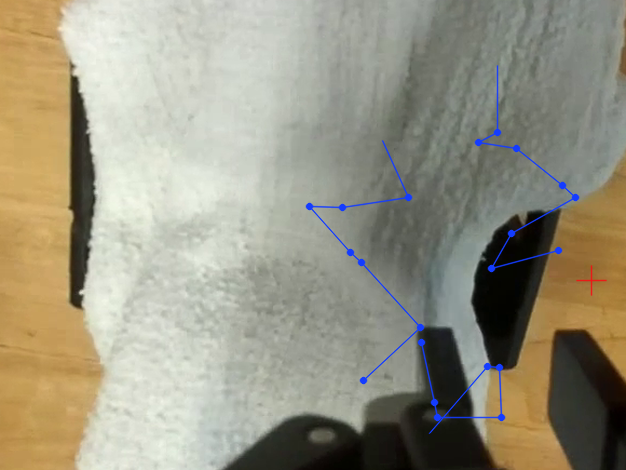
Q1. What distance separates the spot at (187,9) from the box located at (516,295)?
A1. Just about 119 mm.

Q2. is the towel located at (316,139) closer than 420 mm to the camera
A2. Yes

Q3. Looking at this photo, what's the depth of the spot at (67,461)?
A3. The depth is 427 mm.

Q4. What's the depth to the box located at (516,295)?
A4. Maybe 227 mm.

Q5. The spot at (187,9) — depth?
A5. Roughly 197 mm from the viewpoint.

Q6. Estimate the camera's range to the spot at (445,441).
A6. Around 118 mm.

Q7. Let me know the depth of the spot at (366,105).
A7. 184 mm.

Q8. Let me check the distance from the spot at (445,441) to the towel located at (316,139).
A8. Estimated: 89 mm.

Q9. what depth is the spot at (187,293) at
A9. About 187 mm.

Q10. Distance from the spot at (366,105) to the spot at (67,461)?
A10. ~320 mm

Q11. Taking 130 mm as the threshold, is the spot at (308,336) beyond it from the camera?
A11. Yes

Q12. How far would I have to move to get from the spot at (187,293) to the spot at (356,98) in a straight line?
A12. 60 mm

